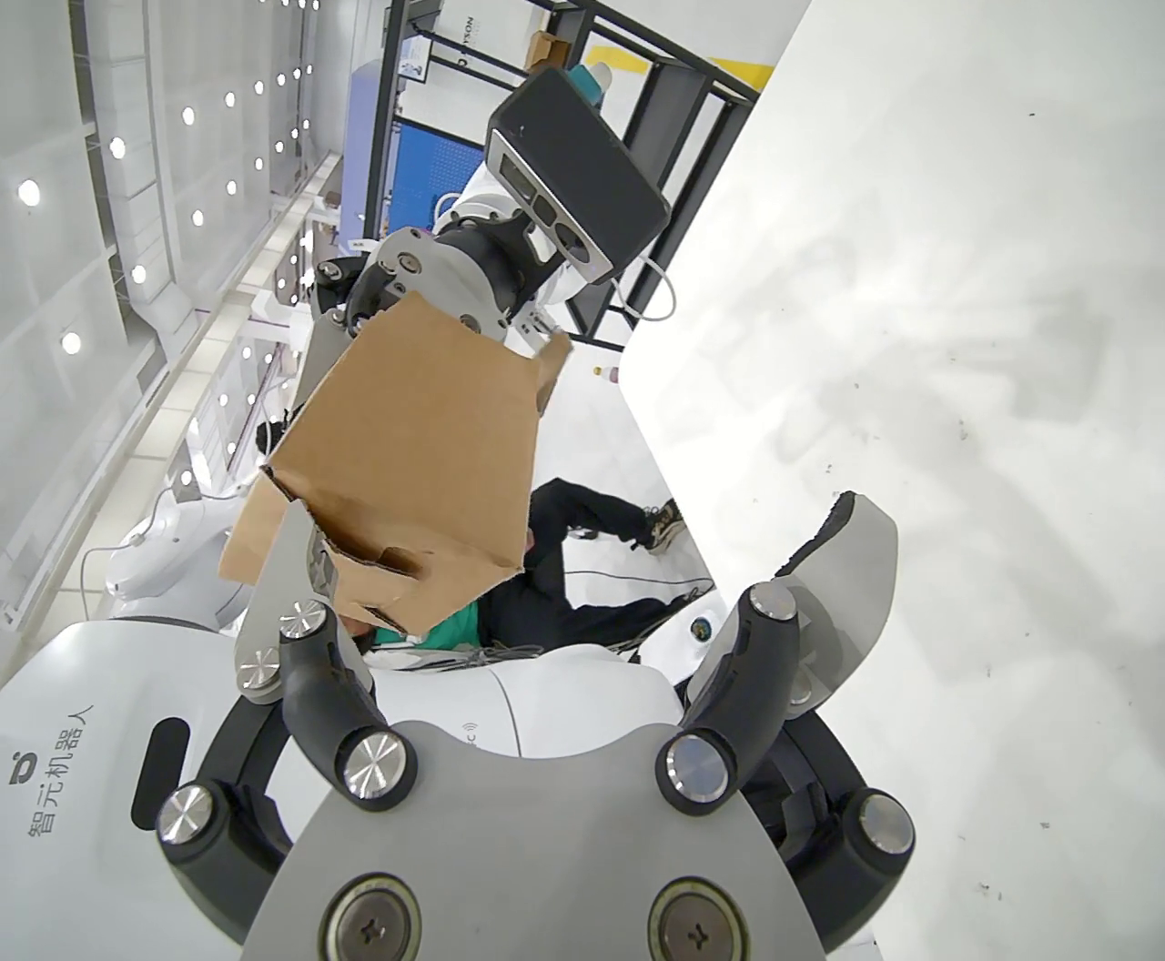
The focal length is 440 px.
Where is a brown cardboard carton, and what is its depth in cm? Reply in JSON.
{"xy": [406, 455], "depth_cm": 13.8}
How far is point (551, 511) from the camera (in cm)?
130.9
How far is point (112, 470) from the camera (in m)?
3.514
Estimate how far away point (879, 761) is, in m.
0.282
